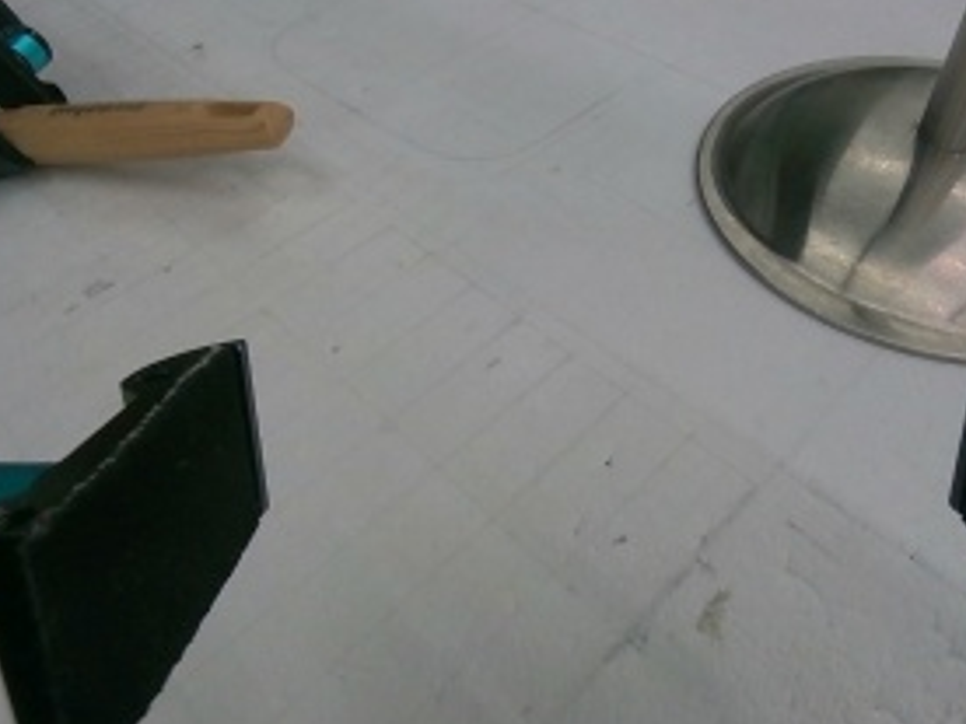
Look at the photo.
Q1. Tell me if the wooden handle located at column 75, row 134 would slide into a 0.3 inches opening without touching the sides. Answer yes or no.
A1. No.

Q2. depth of the wooden handle located at column 75, row 134
A2. 10 inches.

